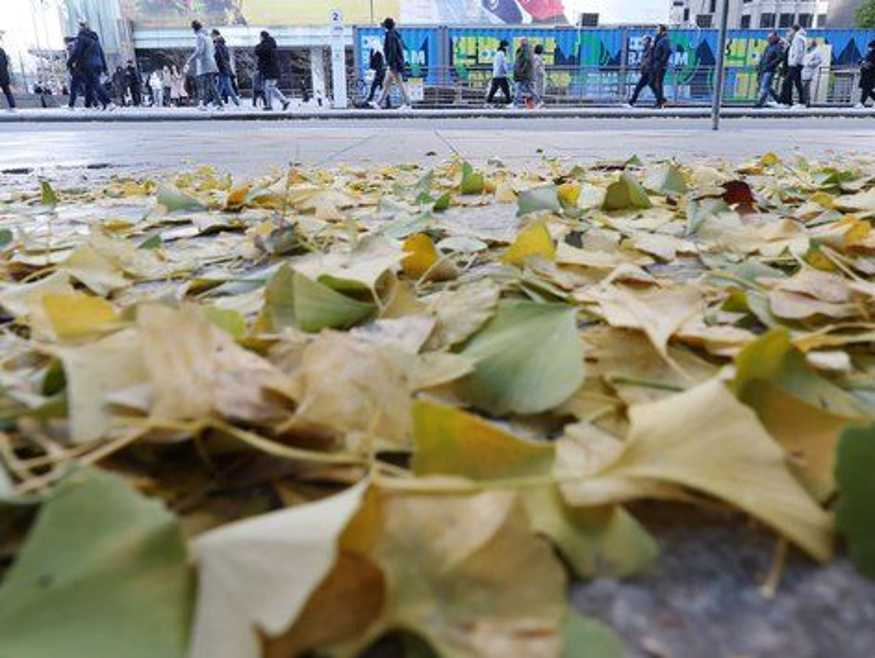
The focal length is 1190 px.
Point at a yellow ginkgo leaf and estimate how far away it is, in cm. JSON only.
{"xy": [78, 314], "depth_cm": 67.8}
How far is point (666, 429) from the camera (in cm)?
54.4
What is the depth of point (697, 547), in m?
0.53
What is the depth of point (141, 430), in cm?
55.7
